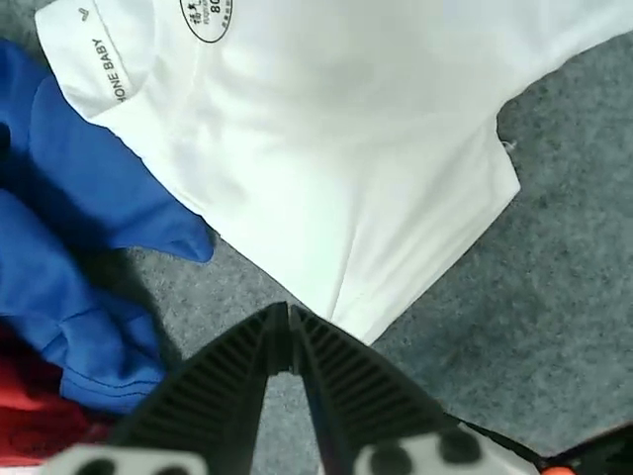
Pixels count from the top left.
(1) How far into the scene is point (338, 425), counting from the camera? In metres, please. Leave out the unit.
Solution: 0.087
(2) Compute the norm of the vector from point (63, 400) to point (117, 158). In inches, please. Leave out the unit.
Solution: 4.5
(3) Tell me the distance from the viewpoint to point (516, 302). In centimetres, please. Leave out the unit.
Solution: 22.5
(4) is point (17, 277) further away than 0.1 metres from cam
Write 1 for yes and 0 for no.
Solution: 1
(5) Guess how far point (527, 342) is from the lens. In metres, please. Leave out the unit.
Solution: 0.229
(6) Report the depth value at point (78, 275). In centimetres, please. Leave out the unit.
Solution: 19.4
